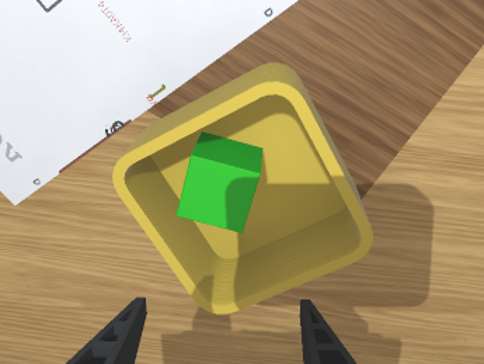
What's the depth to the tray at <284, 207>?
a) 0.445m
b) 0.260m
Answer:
b) 0.260m
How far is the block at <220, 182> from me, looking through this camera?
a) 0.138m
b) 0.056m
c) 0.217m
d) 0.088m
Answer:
c) 0.217m
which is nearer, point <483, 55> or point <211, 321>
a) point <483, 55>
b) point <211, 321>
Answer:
a) point <483, 55>
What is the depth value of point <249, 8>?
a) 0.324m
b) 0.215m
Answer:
b) 0.215m
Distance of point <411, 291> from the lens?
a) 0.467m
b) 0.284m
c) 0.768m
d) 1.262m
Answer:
b) 0.284m
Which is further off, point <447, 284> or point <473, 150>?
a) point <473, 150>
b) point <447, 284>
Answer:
b) point <447, 284>
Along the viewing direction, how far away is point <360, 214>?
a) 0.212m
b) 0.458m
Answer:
a) 0.212m
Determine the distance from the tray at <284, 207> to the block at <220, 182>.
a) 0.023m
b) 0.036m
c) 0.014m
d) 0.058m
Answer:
d) 0.058m
